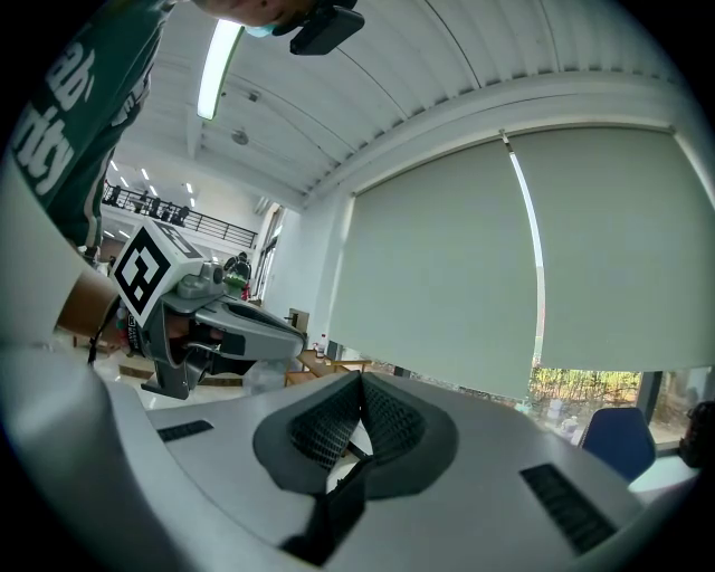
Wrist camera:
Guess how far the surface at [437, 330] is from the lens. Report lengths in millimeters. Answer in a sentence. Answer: The range from the camera to the surface at [437, 330] is 1092 mm.
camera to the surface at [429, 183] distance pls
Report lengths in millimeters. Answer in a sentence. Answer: The range from the camera to the surface at [429, 183] is 1383 mm.
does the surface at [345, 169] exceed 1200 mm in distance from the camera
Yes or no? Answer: yes
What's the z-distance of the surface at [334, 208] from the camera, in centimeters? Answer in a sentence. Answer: From where the picture was taken, the surface at [334, 208] is about 208.7 cm away.
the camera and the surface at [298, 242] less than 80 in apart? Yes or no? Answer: no
